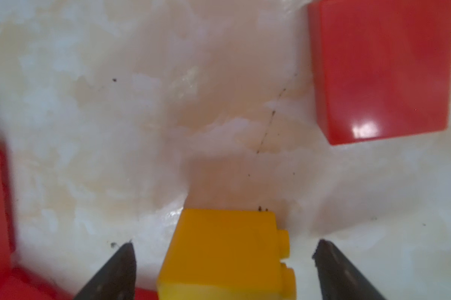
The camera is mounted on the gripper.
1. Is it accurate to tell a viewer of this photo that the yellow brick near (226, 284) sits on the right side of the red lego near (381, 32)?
no
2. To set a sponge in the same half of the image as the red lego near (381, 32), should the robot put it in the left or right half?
right
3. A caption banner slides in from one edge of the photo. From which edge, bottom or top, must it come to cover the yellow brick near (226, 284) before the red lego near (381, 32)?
bottom
